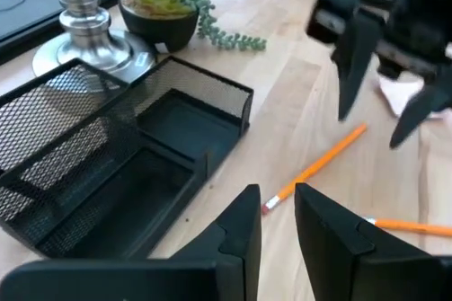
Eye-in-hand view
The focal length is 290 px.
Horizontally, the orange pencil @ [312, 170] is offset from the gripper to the right.
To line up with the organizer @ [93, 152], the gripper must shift left.
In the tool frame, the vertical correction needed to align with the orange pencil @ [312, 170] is 7.0 centimetres down.
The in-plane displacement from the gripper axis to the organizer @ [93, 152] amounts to 11.9 centimetres left and 2.0 centimetres down.
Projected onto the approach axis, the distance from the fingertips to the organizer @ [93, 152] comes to 9.1 centimetres.
